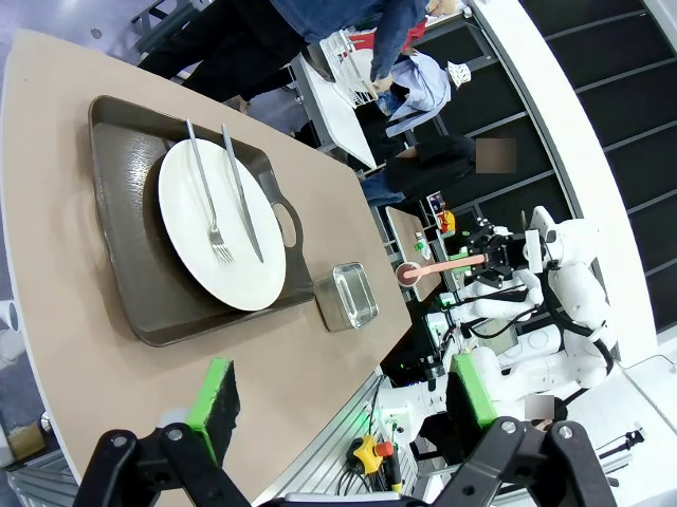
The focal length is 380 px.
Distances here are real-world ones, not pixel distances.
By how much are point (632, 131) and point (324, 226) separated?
16.033 feet

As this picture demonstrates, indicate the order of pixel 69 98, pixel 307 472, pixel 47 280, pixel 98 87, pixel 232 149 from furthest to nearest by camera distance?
pixel 307 472
pixel 232 149
pixel 98 87
pixel 69 98
pixel 47 280

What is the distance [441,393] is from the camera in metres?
1.077

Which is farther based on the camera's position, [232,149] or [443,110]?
[443,110]

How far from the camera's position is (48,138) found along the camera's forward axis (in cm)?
29.4

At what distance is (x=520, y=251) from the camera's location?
2.237 ft

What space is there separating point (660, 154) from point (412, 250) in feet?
13.043

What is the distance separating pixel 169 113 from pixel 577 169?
4.873 metres

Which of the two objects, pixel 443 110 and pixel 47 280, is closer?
pixel 47 280

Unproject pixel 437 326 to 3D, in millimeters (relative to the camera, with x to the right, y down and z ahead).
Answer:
(598, 405, 2235)

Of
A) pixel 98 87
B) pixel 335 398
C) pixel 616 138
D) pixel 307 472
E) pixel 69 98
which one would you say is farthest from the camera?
pixel 616 138

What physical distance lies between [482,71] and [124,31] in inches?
179.65

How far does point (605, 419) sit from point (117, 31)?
4.826m

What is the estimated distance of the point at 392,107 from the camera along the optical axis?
305.3cm

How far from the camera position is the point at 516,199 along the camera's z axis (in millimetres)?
4679

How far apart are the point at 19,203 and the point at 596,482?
15.93 inches

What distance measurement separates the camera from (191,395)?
37.2 cm

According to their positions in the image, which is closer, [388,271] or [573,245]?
[573,245]

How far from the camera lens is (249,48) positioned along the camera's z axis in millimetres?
1052

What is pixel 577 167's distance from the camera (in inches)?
159.23

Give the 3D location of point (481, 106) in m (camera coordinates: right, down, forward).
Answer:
(1.953, -2.082, 4.688)

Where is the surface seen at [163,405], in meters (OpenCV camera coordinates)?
(-0.171, 0.143, 0.333)

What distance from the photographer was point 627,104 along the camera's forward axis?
3.608 meters
